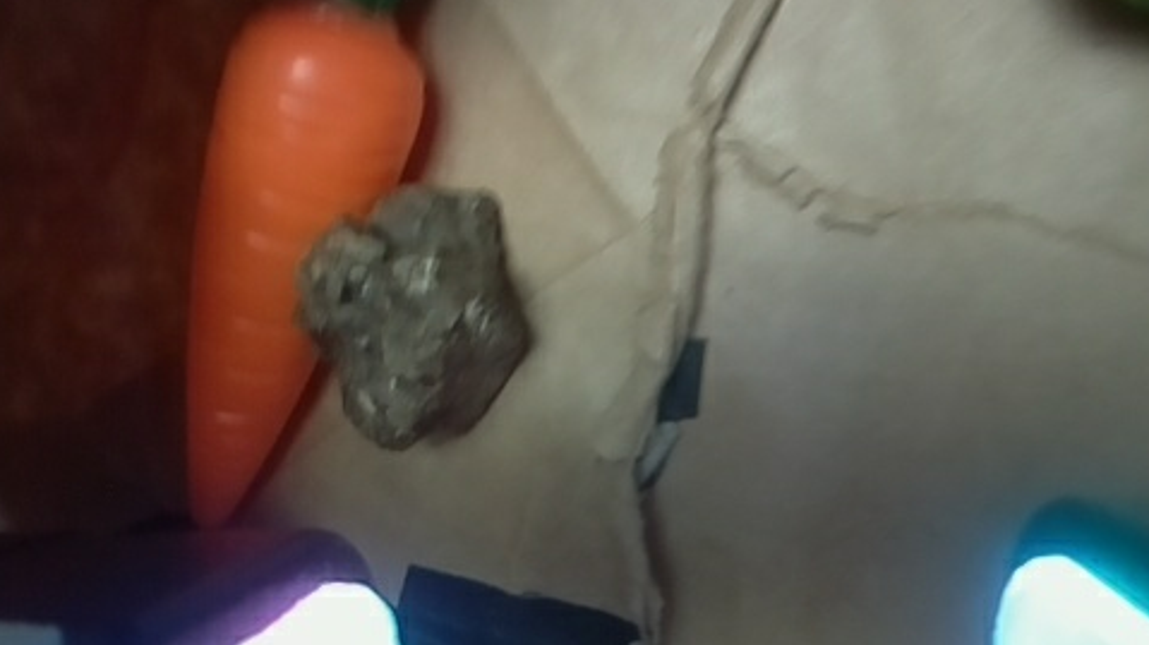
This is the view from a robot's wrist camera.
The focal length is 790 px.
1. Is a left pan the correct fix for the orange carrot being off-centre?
yes
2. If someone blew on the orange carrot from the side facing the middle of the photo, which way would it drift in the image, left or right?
left
